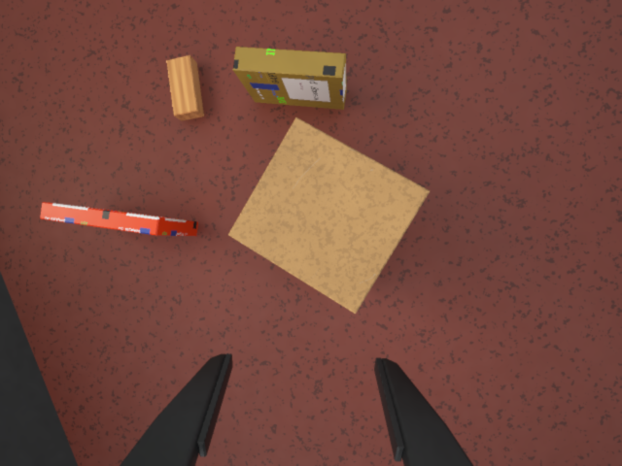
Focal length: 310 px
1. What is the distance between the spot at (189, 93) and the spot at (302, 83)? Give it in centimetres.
approx. 11 cm
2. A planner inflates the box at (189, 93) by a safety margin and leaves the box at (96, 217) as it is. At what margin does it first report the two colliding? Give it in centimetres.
approx. 9 cm
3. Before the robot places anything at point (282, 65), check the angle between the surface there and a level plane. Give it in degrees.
approx. 0°
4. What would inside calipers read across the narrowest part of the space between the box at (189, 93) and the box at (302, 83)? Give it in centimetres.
approx. 5 cm
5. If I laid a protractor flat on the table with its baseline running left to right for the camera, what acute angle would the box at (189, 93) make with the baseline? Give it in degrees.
approx. 82°
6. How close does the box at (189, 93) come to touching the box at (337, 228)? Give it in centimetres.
approx. 11 cm
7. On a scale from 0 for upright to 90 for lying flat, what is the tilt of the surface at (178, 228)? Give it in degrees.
approx. 0°
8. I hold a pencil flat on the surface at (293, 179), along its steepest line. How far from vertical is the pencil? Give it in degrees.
approx. 90°
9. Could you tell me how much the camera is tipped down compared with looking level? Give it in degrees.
approx. 83°
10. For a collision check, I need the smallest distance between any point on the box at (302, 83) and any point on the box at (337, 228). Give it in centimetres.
approx. 4 cm
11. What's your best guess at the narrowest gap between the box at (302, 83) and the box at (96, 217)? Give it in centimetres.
approx. 12 cm
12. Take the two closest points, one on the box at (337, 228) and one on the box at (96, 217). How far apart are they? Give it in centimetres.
approx. 7 cm
